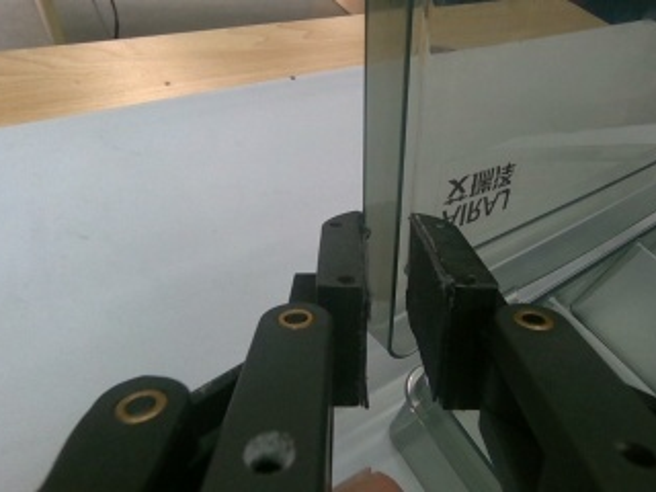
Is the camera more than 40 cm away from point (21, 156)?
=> no
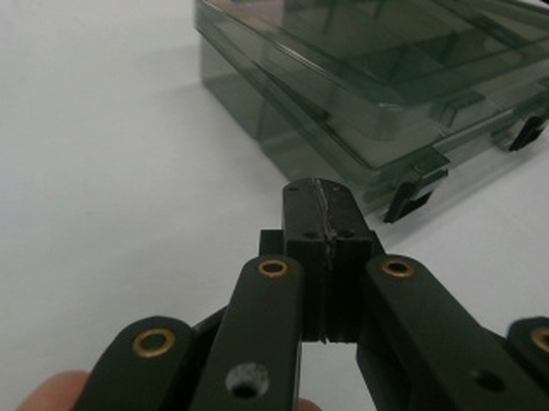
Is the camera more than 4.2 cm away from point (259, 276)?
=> yes
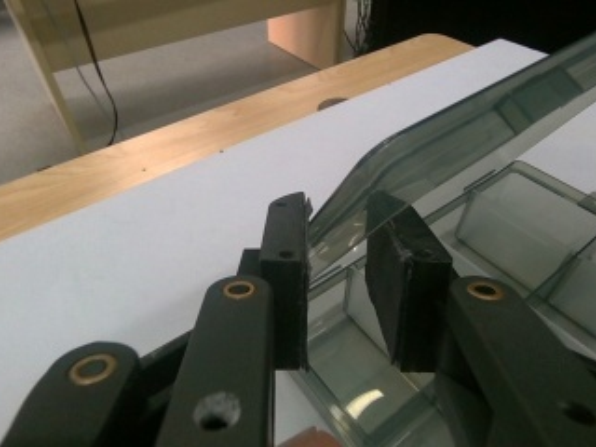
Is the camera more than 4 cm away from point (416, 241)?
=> yes
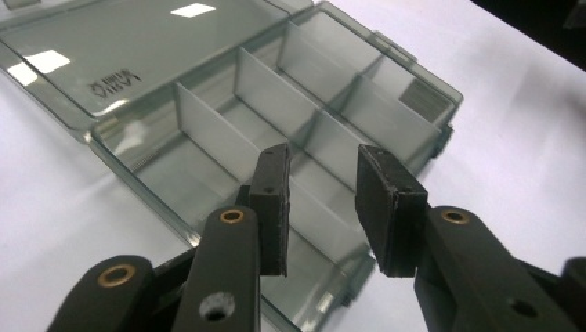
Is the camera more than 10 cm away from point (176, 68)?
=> yes
